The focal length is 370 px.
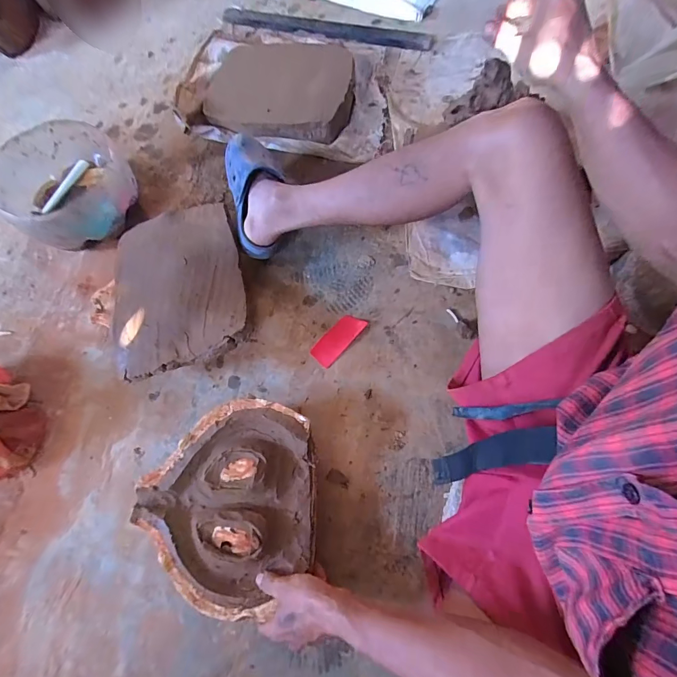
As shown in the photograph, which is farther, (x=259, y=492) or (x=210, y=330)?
(x=210, y=330)

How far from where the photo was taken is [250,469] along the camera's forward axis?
1.728ft

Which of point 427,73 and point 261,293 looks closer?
point 261,293

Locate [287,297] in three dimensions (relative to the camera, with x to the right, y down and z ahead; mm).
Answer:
(-97, -77, 692)

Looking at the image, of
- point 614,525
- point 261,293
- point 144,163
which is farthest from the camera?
point 144,163

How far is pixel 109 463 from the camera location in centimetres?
59.7

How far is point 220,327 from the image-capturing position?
591 mm

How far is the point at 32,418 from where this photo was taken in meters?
0.604

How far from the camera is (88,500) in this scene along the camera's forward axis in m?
0.578

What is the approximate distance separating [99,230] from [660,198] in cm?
84.4

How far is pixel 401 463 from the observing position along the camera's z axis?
0.577 m

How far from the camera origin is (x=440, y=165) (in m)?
0.509

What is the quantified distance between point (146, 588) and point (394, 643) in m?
0.382

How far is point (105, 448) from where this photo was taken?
1.989ft

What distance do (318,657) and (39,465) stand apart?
527mm

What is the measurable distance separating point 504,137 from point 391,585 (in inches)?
24.01

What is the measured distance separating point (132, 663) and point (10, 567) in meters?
0.241

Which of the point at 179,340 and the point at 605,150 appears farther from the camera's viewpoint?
the point at 179,340

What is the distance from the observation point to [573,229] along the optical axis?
446 mm

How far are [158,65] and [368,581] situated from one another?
124.7 centimetres

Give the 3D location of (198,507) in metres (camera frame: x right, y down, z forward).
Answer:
(-0.204, 0.246, 0.531)

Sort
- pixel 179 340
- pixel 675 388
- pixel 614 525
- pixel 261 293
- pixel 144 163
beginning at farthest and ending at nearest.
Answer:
pixel 144 163, pixel 261 293, pixel 179 340, pixel 614 525, pixel 675 388

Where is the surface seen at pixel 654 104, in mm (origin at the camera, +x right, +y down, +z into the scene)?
(649, -480, 749)
